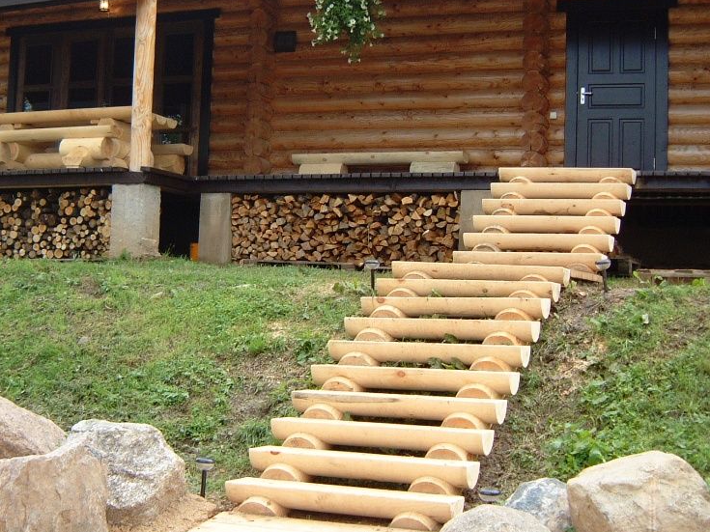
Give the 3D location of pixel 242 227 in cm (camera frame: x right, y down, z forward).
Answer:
(-132, -46, 1173)

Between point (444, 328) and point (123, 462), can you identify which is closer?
point (123, 462)

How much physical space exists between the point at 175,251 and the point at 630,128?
630 centimetres

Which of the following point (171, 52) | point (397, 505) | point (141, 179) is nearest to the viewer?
point (397, 505)

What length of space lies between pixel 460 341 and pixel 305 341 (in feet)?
4.05

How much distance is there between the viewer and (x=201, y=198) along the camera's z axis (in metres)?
11.9

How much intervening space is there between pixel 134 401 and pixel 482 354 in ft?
8.26

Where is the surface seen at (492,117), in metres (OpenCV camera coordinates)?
(1.70, -1.85, 12.41)

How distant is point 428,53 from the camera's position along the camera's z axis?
1264 cm

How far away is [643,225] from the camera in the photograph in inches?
473

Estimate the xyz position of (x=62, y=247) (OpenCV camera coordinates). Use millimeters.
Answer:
(-3427, -215, 11619)

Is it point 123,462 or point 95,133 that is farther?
point 95,133

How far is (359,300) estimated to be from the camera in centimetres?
841

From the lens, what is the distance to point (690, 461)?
5.45 m

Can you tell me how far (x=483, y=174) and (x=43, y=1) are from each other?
5733 millimetres

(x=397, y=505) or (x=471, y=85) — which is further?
(x=471, y=85)

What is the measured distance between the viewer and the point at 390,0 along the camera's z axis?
1275cm

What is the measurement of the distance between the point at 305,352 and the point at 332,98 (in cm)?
622

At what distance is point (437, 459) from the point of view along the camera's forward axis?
5.67m

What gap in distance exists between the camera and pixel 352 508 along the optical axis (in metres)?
5.42

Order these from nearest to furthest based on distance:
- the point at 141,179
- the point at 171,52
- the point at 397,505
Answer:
the point at 397,505 → the point at 141,179 → the point at 171,52

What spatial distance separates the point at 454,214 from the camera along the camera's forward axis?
1079 centimetres

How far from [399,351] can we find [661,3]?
700 cm
